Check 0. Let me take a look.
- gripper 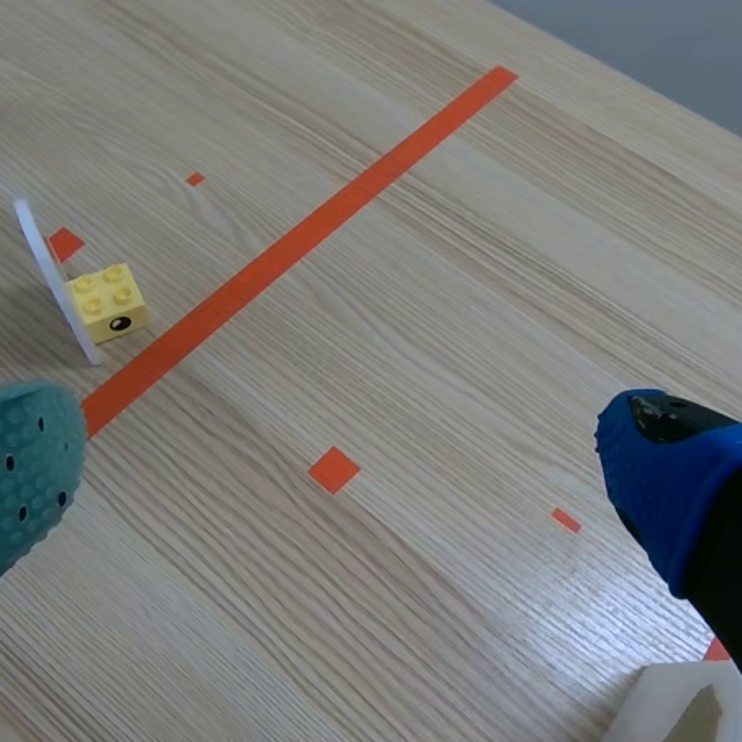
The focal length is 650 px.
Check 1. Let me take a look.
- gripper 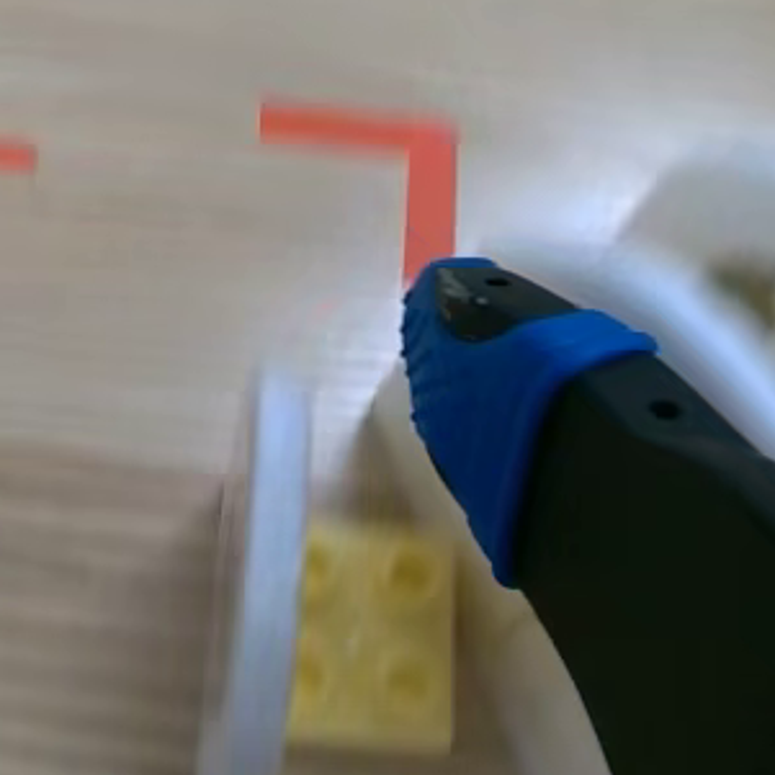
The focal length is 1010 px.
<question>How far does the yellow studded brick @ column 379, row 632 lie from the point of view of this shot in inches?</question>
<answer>The depth is 6.7 inches.</answer>
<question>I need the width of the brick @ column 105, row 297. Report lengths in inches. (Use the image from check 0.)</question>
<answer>1.4 inches wide.</answer>
